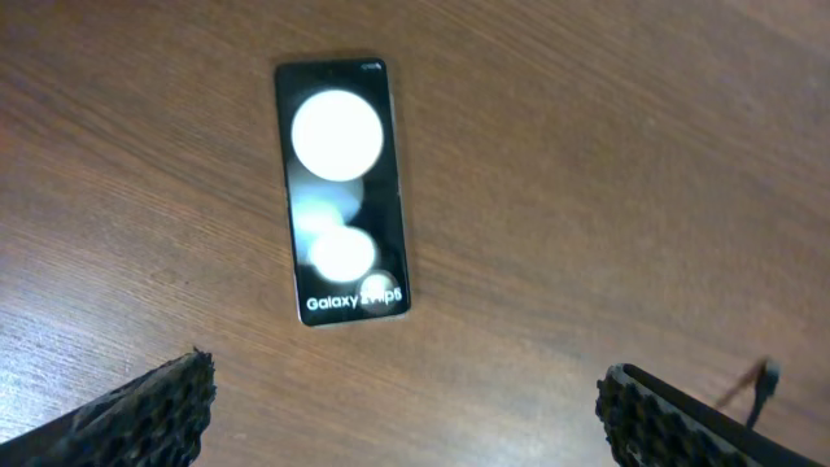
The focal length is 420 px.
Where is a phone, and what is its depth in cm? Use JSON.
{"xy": [335, 114], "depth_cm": 26.7}
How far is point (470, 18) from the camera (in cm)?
28.4
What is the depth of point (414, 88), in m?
0.281
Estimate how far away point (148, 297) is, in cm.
26.2
